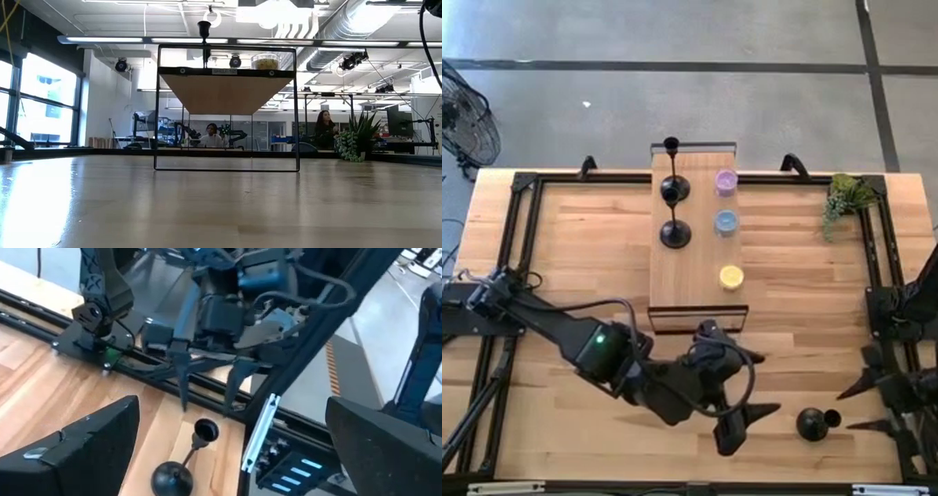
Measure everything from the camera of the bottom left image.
### The holder @ <172, 481> is how far from the camera?
(A) 6 cm
(B) 22 cm
(C) 44 cm
(D) 11 cm
C

### Pixel <402, 323> is how far from the camera?
(A) 420 cm
(B) 632 cm
A

### Pixel <409, 320> is how far from the camera?
(A) 438 cm
(B) 730 cm
A

### Pixel <102, 362> is how far from the camera?
(A) 109 cm
(B) 55 cm
B

### Pixel <224, 253> is how far from the camera?
(A) 36 cm
(B) 14 cm
(C) 22 cm
(D) 9 cm
A

### Pixel <354, 388> is how far from the camera?
(A) 160 cm
(B) 257 cm
B

